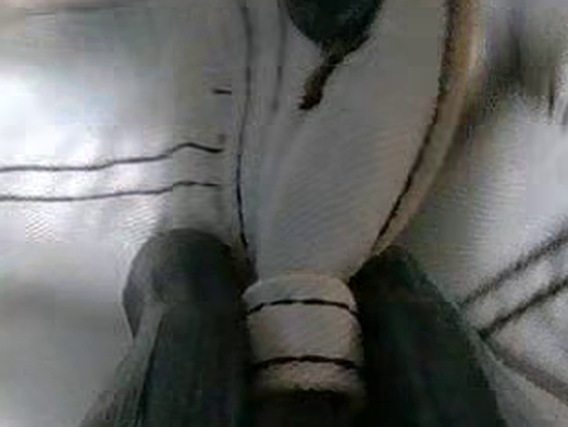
As far as I can tell, the spot at (76, 48) is 13 cm from the camera.
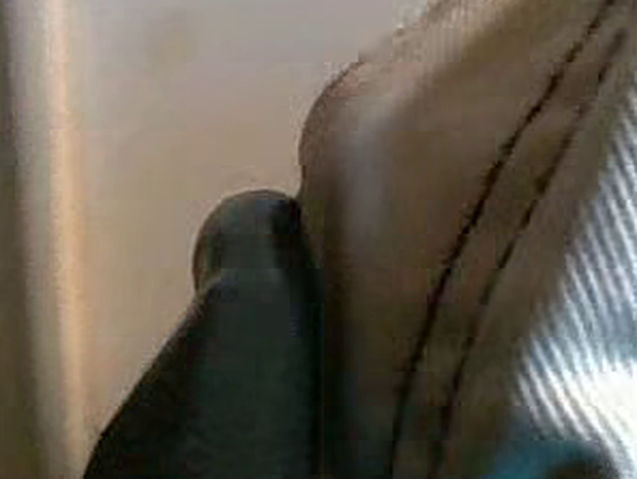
As far as I can tell, the spot at (524, 183) is 6 cm from the camera.
